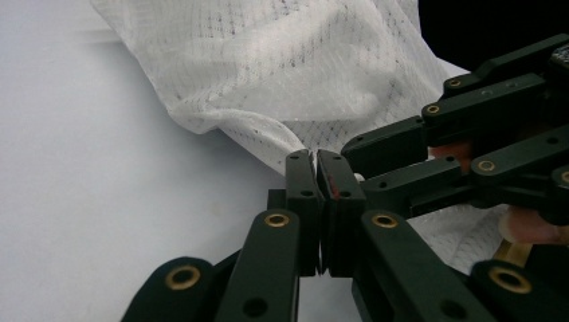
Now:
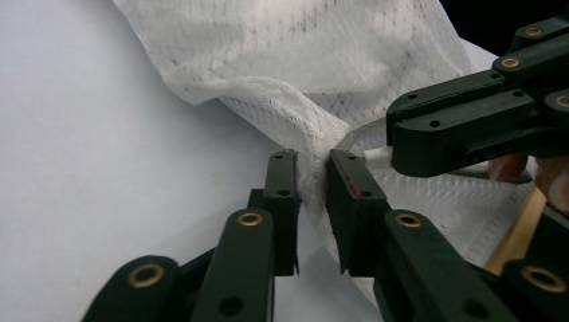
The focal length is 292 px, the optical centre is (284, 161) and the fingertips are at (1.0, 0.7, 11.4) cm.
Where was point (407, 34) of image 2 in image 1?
[390, 66]
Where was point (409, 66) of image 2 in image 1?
[394, 95]
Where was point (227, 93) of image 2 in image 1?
[223, 123]
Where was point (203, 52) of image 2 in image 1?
[203, 88]
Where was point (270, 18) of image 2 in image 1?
[261, 55]
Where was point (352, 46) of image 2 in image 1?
[339, 78]
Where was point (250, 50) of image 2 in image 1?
[243, 83]
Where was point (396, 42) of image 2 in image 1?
[381, 74]
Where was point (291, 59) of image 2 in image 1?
[282, 91]
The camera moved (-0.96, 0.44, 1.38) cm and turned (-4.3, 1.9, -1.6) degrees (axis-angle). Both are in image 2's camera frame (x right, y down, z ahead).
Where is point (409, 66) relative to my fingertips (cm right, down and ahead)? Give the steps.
Match in image 1: (394, 95)
Lens distortion: small
With the camera's turn undone = (394, 95) rotated by (4.3, -1.9, 1.6) degrees = (387, 75)
Disparity in x = 387 − 409 = -22 px
Pixels from centre = 387 − 284 = 103 px
Depth = (focal length × move right − pixels from centre × move ahead) / disparity = (292 × (-0.96) − 103 × 1.38) / (-22) = (-280.32 − 142.14) / (-22) = -422.46 / (-22) = 19.2 cm
Right of the camera = (x − centre x) × depth / focal length = (409 − 284) × 19.2 / 292 = 8.2 cm
Down from the camera = (y − centre y) × depth / focal length = (66 − 161) × 19.2 / 292 = -6.2 cm
Offset = (right, down, depth) − fingertips = (8.2, -6.2, 19.2) − (1.0, 0.7, 11.4) = (7.2, -6.9, 7.8) cm
Between the fingers? no
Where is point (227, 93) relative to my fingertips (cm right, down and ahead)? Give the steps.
Match in image 1: (223, 123)
Lens distortion: small
With the camera's turn undone = (223, 123) rotated by (4.3, -1.9, 1.6) degrees = (213, 98)
Disparity in x = 213 − 227 = -14 px
Pixels from centre = 213 − 284 = -71 px
Depth = (focal length × move right − pixels from centre × move ahead) / disparity = (292 × (-0.96) − (-71) × 1.38) / (-14) = (-280.32 − (-97.98)) / (-14) = -182.34 / (-14) = 13.0 cm
Right of the camera = (x − centre x) × depth / focal length = (227 − 284) × 13.0 / 292 = -2.5 cm
Down from the camera = (y − centre y) × depth / focal length = (93 − 161) × 13.0 / 292 = -3.0 cm
Offset = (right, down, depth) − fingertips = (-2.5, -3.0, 13.0) − (1.0, 0.7, 11.4) = (-3.5, -3.7, 1.6) cm
Between the fingers? no
